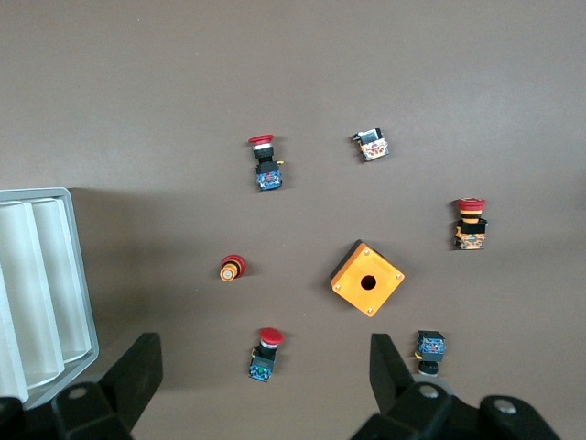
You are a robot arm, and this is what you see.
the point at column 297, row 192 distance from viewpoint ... 21.4 in.
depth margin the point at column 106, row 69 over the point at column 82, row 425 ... 17.4 in.
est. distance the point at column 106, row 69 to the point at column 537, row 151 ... 25.8 in.
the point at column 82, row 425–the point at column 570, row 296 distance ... 26.8 in.
